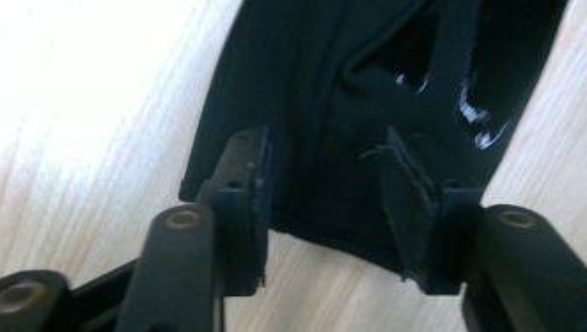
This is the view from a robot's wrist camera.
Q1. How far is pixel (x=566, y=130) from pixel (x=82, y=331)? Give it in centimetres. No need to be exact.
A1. The distance is about 16 cm.

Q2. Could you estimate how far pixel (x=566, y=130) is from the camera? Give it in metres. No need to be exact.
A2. Looks like 0.14 m.

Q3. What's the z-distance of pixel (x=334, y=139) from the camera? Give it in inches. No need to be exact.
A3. The camera is 4 in from pixel (x=334, y=139).

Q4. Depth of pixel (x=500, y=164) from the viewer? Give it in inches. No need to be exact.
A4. That's 5 in.

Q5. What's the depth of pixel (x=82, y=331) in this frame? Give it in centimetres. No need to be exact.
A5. Maybe 6 cm.

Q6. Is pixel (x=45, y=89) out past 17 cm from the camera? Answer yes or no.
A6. no

